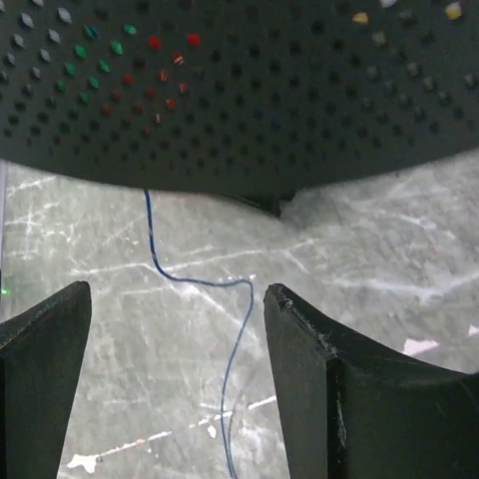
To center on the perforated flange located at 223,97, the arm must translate right.
